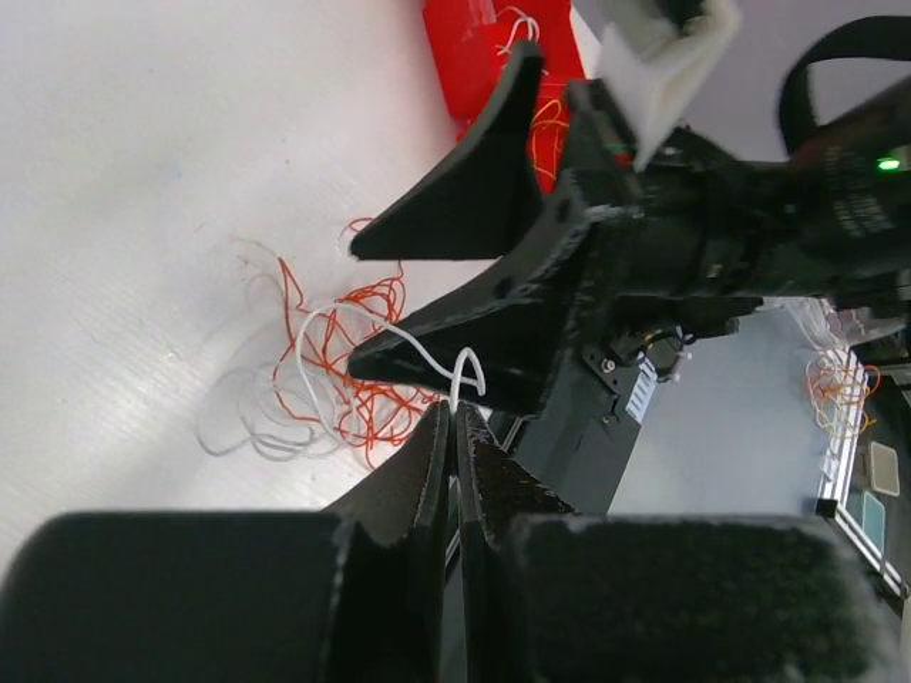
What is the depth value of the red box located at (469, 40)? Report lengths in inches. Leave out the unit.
18.3
